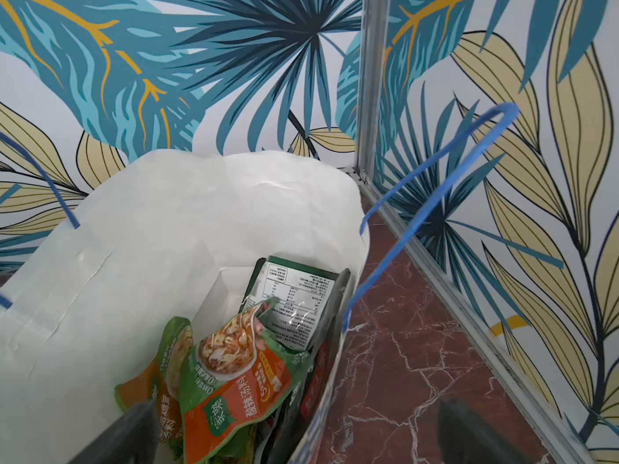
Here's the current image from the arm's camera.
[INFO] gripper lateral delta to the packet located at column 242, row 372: 5.9cm to the left
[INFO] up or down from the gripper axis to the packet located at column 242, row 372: down
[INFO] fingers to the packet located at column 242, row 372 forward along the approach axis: 16.6cm
